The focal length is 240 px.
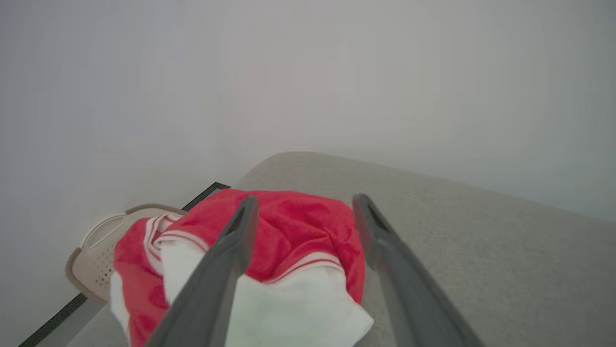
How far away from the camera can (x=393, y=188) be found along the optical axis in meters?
0.34

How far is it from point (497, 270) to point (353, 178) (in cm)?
20.2

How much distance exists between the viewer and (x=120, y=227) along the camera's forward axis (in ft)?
1.90

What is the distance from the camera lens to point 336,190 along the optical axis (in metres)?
0.34

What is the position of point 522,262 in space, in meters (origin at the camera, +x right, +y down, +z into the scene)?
(0.221, 0.098, 0.231)

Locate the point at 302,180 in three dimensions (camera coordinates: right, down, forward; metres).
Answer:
(-0.006, 0.021, 0.370)

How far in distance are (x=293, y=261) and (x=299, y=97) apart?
1.383 ft

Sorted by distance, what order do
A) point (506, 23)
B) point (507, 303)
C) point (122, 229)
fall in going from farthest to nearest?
point (122, 229), point (506, 23), point (507, 303)

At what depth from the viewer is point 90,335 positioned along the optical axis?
200 millimetres

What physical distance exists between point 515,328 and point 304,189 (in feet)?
0.86

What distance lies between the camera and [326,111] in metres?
0.53

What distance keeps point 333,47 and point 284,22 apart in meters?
0.11

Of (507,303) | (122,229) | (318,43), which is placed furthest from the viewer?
(122,229)

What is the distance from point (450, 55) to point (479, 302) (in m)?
0.38

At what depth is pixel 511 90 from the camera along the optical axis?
38.3cm

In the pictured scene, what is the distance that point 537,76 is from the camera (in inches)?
14.03

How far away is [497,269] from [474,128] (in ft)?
0.98

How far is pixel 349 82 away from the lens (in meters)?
0.48

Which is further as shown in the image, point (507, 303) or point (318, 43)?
point (318, 43)

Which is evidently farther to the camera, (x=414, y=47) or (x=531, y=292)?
(x=414, y=47)

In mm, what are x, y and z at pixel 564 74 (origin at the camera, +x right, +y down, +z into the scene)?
(399, -143, 340)

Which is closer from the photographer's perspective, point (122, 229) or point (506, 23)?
point (506, 23)

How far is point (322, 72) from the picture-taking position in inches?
19.05
